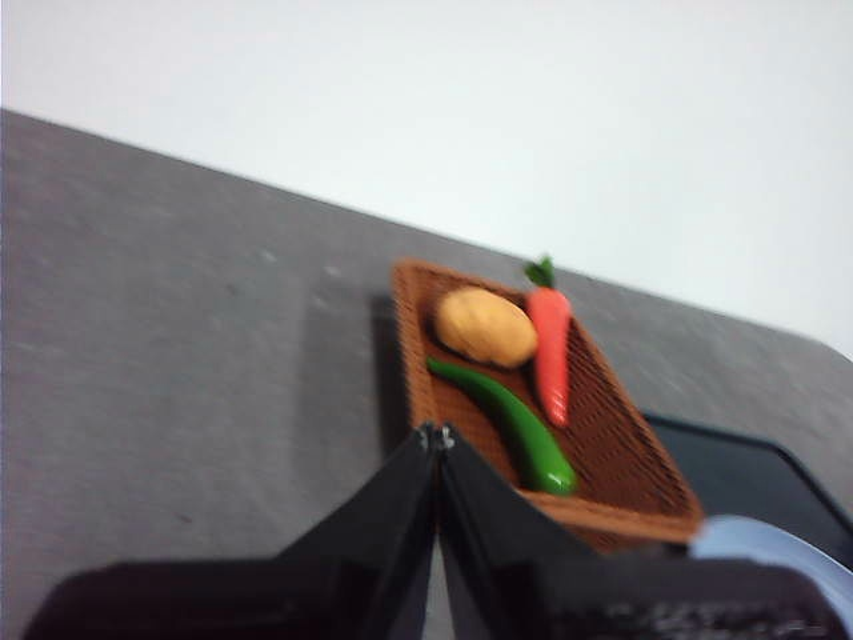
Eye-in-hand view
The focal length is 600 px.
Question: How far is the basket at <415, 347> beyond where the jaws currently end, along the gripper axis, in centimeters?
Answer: About 27.5 centimeters.

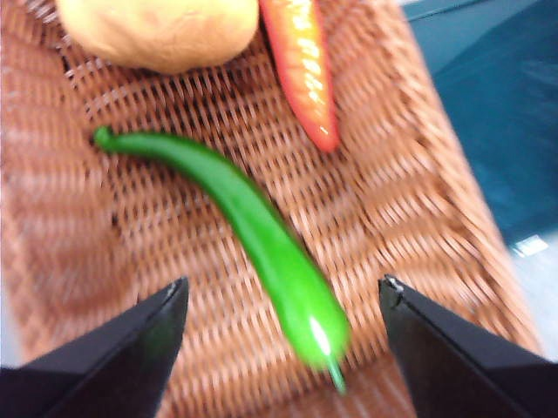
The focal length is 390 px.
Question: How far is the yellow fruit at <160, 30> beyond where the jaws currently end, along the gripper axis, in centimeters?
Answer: About 8.1 centimeters.

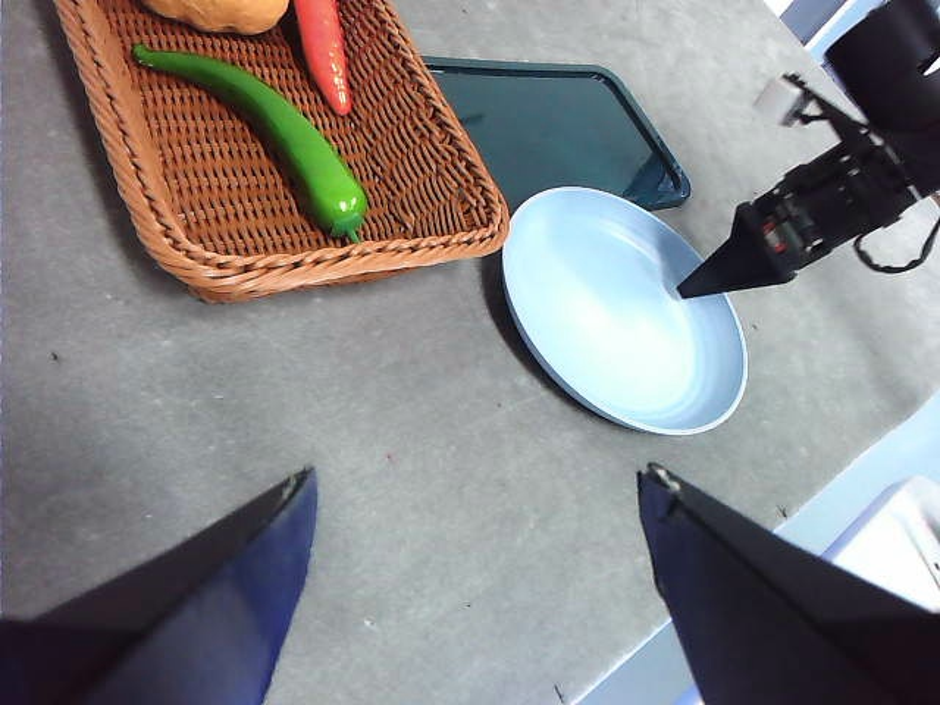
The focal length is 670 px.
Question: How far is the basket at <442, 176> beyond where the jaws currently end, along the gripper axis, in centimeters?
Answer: About 29.9 centimeters.

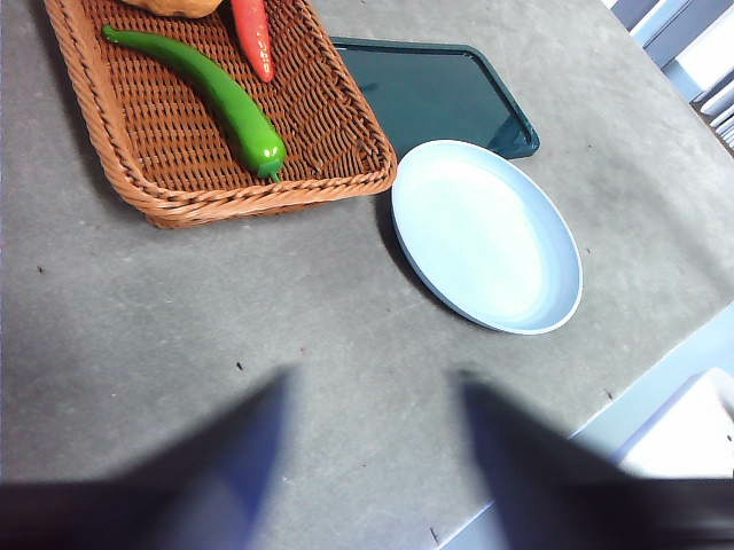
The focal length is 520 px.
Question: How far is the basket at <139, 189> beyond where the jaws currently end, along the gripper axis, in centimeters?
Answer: About 15.9 centimeters.

